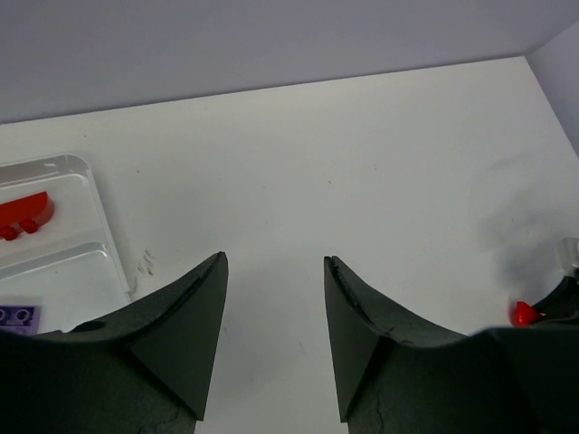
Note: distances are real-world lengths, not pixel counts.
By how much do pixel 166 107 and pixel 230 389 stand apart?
1.032 ft

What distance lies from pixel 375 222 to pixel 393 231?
0.029 metres

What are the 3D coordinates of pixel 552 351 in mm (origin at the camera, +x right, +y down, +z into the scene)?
(24, 12, 32)

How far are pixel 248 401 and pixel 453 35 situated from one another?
1.902ft

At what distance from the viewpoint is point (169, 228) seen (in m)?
0.370

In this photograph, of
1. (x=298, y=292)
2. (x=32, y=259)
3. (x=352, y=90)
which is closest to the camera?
(x=32, y=259)

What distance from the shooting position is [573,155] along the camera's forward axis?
72.4 cm

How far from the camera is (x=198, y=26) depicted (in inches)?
12.50

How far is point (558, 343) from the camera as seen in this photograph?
0.033 meters

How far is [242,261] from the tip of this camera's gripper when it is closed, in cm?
24.7

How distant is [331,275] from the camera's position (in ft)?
0.410

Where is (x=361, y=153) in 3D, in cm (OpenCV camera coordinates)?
(10.3, -9.3, 50.0)

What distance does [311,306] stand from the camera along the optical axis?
40.8 cm

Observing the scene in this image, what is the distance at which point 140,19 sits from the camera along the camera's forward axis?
0.286 meters

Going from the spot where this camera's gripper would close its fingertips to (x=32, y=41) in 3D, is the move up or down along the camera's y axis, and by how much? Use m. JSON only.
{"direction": "up", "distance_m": 0.154}

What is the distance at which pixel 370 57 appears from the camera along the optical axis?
0.499m

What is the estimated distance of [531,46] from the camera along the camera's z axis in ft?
2.386

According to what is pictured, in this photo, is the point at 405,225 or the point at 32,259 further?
the point at 405,225

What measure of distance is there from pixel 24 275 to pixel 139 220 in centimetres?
10.7

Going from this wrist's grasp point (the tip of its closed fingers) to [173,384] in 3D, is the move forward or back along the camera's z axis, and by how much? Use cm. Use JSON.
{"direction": "back", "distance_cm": 6.6}

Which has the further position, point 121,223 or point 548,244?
point 548,244

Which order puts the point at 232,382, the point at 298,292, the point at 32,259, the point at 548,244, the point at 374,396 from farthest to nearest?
the point at 548,244
the point at 298,292
the point at 232,382
the point at 32,259
the point at 374,396

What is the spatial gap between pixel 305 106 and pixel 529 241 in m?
0.446

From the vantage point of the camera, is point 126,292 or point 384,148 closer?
point 126,292

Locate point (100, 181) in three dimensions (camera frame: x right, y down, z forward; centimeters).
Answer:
(-19.0, -3.8, 35.7)

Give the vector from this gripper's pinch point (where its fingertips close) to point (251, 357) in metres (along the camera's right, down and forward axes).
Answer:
(-0.032, 0.126, 0.217)
